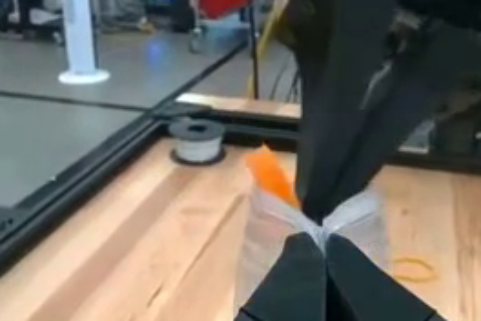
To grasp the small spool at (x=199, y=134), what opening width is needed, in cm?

The small spool at (x=199, y=134): about 5.3 cm.

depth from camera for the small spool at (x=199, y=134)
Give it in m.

Estimated at 0.706 m.

